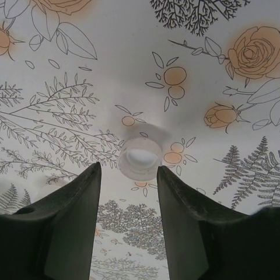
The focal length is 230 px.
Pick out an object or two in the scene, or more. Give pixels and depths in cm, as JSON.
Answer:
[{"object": "small white bottle cap", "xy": [141, 156], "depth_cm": 16.0}]

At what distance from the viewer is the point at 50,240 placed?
55mm

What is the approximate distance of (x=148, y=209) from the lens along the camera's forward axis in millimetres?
206

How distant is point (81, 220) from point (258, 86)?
11.6 cm

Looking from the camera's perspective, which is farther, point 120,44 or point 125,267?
point 125,267

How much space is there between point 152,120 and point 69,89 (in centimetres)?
5.6

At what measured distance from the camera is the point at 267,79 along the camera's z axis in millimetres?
127

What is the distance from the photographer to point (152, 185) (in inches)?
7.36

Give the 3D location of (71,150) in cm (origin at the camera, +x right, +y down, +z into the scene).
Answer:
(-5.2, 0.8, 17.4)

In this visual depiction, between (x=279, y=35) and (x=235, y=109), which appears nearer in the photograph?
(x=279, y=35)

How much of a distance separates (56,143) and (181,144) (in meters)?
0.092

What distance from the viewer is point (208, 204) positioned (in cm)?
8.2

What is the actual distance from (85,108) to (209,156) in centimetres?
9.2

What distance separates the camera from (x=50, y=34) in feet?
0.407

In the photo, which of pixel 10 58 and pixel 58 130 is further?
pixel 58 130

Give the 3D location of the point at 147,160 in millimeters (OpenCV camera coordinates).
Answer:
(5, 14, 159)

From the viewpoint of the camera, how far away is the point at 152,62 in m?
0.128

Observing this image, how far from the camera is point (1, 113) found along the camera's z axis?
0.160m
